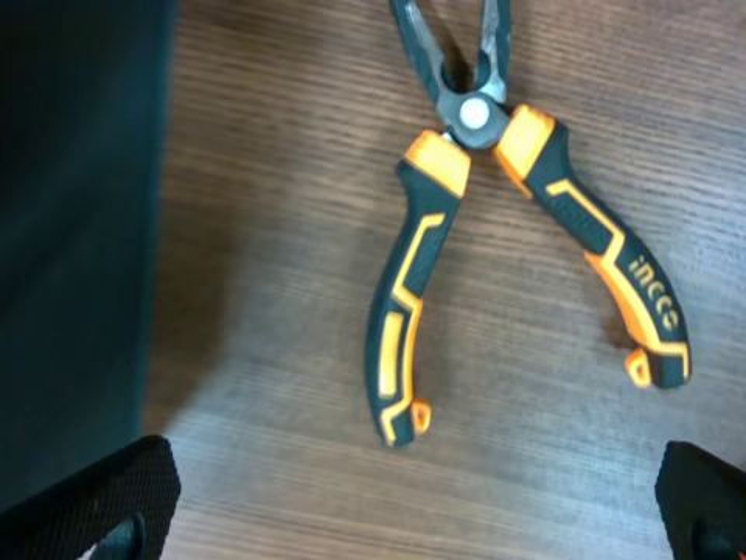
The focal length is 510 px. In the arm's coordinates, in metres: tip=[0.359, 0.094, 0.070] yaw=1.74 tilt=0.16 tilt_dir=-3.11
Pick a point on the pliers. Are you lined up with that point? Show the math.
Pliers: at (518, 133)
Where the gripper would land: (414, 336)
Error right in the image ≈ 0.029 m
Error up in the image ≈ 0.061 m
Image right, in the arm's axes = (cos(yaw), sin(yaw)) = (cos(1.74), sin(1.74)) = (-0.168, 0.986)
Image up, in the arm's axes = (-sin(yaw), cos(yaw)) = (-0.986, -0.168)
Move = error right · image right + error up · image up = 0.029 · (-0.168, 0.986) + 0.061 · (-0.986, -0.168) = (-0.065, 0.018) m
Target = tip + move = (0.359, 0.094) + (-0.065, 0.018) = (0.294, 0.112) m
Distance to move = √((-0.065)² + 0.018²) = 0.067 m
Lined up (within 0.02 m)? 0.067 ≥ 0.02, so no
